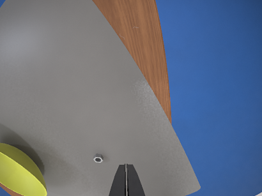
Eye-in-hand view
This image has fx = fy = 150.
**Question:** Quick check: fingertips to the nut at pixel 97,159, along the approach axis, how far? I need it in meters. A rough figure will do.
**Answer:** Around 0.07 meters

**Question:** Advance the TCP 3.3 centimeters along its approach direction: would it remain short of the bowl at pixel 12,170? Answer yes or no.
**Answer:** Yes

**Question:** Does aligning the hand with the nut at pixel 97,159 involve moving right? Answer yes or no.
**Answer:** No

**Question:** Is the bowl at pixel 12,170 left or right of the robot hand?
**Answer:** Left

